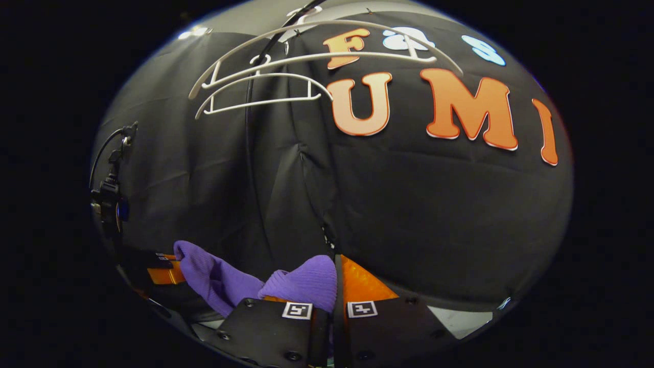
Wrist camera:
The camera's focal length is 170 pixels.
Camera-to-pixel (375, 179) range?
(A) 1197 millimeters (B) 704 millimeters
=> B
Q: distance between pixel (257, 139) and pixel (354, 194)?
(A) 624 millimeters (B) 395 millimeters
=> A
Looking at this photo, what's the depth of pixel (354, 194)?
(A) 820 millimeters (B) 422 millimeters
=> A
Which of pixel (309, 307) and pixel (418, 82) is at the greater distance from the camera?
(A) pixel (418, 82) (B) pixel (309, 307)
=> A
